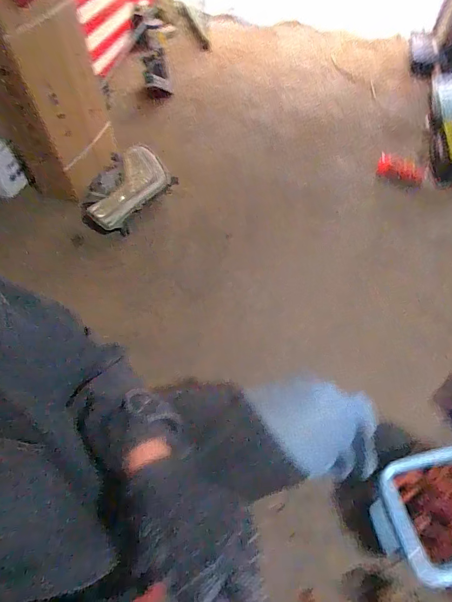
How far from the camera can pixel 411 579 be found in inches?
26.56

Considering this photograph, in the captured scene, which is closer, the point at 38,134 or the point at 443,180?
the point at 38,134

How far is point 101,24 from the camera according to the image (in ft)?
5.383

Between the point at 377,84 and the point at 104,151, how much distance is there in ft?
6.004

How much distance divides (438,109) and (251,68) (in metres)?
0.909

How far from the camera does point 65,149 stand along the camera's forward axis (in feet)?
4.076

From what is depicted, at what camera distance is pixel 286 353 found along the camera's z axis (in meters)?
1.003

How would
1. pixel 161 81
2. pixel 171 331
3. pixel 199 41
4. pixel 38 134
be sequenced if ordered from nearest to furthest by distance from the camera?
pixel 171 331 < pixel 38 134 < pixel 161 81 < pixel 199 41

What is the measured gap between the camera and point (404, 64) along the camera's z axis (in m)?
2.020

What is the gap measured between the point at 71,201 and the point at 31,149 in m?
0.211

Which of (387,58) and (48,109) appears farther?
(387,58)

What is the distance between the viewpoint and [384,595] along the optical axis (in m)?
0.668

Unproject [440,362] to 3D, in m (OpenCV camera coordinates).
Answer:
(0.639, 0.183, 0.977)

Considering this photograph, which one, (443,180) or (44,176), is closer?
(44,176)

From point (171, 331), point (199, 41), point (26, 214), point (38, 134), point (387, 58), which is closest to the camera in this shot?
point (171, 331)

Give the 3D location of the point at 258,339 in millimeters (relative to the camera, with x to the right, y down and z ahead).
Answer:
(100, 119, 1005)

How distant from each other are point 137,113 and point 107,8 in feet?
1.609

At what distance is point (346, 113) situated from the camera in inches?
63.42

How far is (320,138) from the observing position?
1.531 metres

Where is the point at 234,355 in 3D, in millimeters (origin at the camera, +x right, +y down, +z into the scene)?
(27, 163, 974)

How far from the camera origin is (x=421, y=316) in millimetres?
1075

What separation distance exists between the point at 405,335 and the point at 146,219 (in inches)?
38.75

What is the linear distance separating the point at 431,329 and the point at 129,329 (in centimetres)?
95.1
